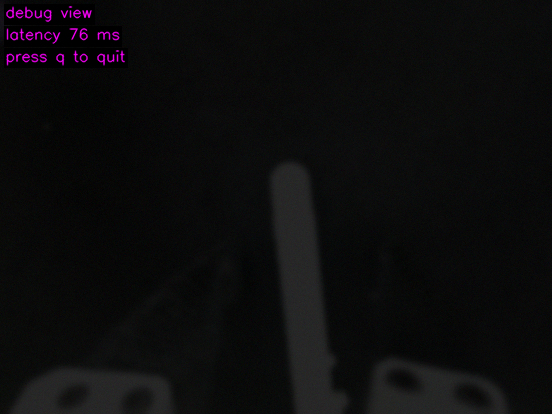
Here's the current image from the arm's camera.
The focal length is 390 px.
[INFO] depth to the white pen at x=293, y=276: 122mm.
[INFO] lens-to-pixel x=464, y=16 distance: 111mm.
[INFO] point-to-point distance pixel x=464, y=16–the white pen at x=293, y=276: 90mm.
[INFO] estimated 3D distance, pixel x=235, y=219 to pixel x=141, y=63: 53mm.
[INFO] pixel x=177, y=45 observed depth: 113mm.
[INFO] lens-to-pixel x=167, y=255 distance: 123mm.
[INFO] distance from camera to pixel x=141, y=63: 113mm.
